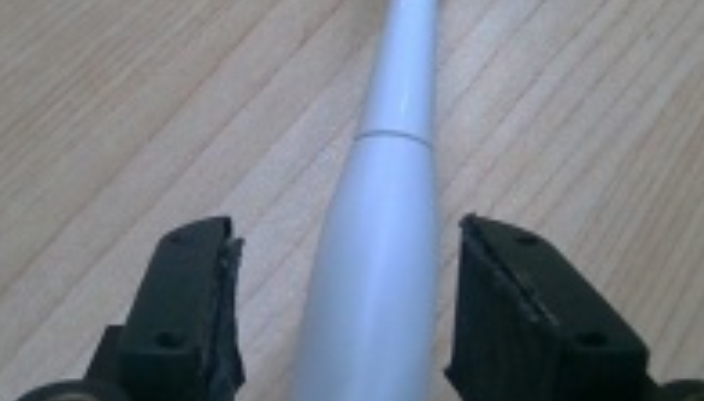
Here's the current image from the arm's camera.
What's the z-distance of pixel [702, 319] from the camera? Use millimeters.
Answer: 164 millimetres
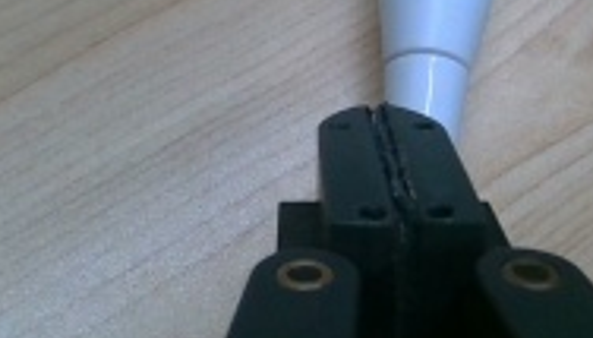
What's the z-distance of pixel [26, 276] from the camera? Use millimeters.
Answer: 122 millimetres
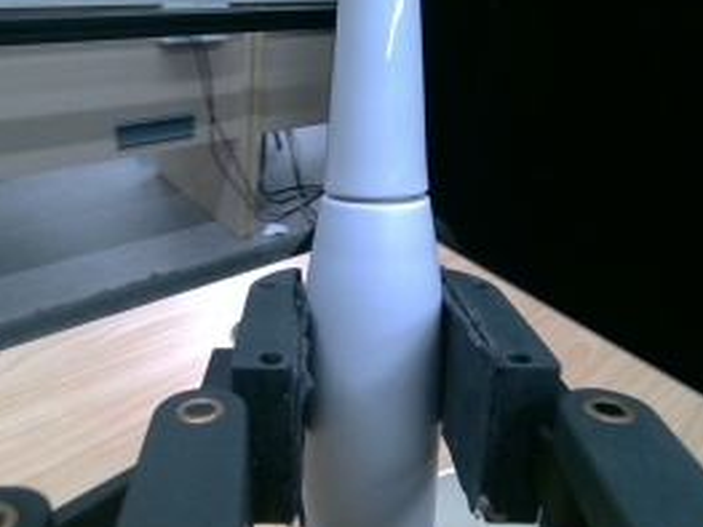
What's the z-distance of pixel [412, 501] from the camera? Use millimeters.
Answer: 101 millimetres
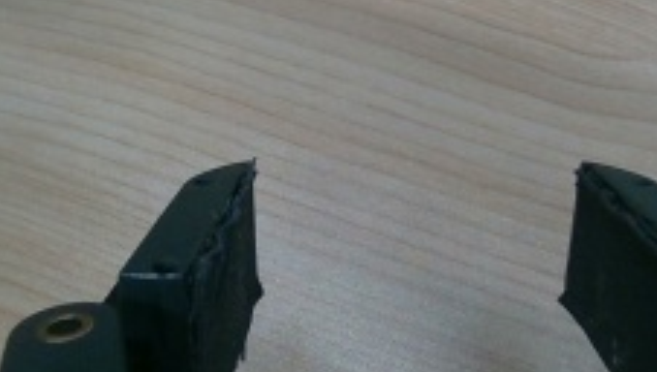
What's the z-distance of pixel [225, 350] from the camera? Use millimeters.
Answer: 82 millimetres
